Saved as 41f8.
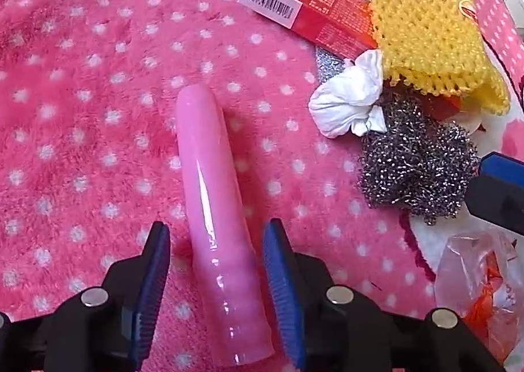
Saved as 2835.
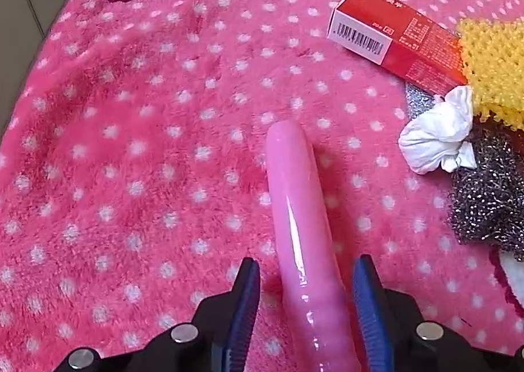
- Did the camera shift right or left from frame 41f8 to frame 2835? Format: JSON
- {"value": "left"}
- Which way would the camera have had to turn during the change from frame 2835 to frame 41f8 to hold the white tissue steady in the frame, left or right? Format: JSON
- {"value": "left"}
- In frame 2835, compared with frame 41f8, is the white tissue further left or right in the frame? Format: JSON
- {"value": "right"}
